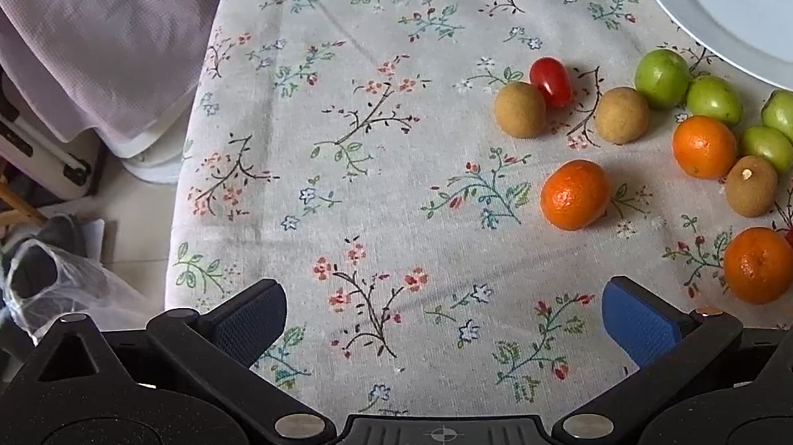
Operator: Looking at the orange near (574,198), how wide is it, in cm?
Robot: roughly 3.2 centimetres
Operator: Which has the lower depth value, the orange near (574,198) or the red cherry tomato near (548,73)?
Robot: the orange
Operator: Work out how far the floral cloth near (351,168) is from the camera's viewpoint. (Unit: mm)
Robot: roughly 255 millimetres
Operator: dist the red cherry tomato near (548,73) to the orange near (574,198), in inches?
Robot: roughly 3.2 inches
